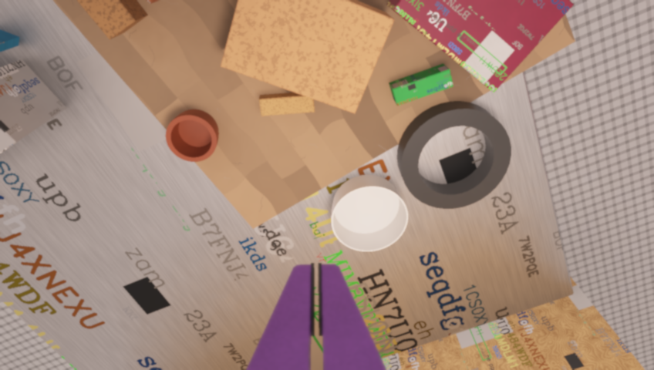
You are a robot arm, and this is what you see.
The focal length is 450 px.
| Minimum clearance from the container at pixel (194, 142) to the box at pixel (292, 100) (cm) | 4.5 |
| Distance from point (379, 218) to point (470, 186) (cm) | 10.3 |
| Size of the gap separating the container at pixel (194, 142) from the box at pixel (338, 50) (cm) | 5.9 |
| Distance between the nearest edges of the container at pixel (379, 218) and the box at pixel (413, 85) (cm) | 8.2 |
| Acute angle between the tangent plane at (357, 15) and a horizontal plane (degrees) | 0 |
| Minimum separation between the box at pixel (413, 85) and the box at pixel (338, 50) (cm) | 2.9 |
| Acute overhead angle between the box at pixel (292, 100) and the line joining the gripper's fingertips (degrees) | 3 |
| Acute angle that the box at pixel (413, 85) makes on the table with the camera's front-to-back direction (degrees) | 75 |
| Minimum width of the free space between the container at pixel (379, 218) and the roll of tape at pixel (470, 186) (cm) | 1.0 |
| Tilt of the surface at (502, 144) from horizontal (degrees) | 0 |
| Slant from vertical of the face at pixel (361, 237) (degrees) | 7 |
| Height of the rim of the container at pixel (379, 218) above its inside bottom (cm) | 2.9 |
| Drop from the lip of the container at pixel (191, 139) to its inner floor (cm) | 2.2 |
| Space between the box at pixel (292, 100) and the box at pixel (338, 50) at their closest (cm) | 0.5 |
